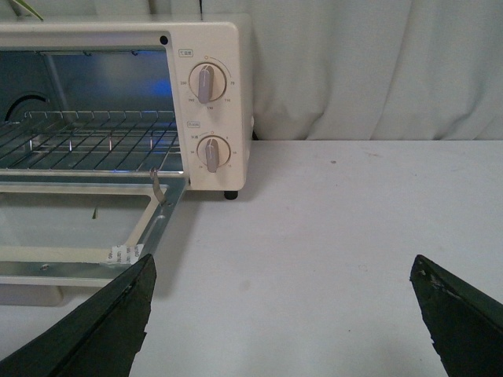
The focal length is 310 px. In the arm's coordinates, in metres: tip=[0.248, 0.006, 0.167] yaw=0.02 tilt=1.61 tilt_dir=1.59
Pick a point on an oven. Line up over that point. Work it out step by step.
Oven: at (236, 93)
Going straight down, the gripper lands: below the picture
Error right in the picture ≈ -0.024 m
Error up in the picture ≈ 0.236 m
Picture right, in the arm's axes = (cos(yaw), sin(yaw)) = (cos(0.02), sin(0.02)) = (1.000, 0.020)
Picture up, in the arm's axes = (-sin(yaw), cos(yaw)) = (-0.020, 1.000)
Move = error right × picture right + error up × picture up = -0.024 × (1.000, 0.020) + 0.236 × (-0.020, 1.000) = (-0.029, 0.236) m
New position = tip + move = (0.248, 0.006) + (-0.029, 0.236) = (0.219, 0.242) m
Length of the move = √((-0.029)² + 0.236²) = 0.238 m
Already lined up (within 0.02 m)? 0.238 ≥ 0.02, so no
